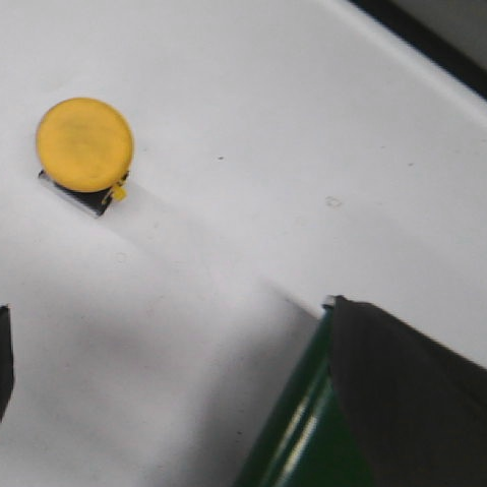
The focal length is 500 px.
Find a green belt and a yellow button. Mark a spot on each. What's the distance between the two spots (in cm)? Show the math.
Green belt: at (303, 432), depth ≈ 19.6 cm
Yellow button: at (86, 145), depth ≈ 19.4 cm
Difference in the image plane ≈ 13.9 cm
Depth difference = 19.6 − 19.4 = 0.2 cm
Distance = √(difference in the image plane² + depth difference²) = √(13.9² + 0.2²) = 13.9 cm
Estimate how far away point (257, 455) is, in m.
0.201
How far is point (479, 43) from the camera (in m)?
0.299
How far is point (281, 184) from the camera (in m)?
0.287
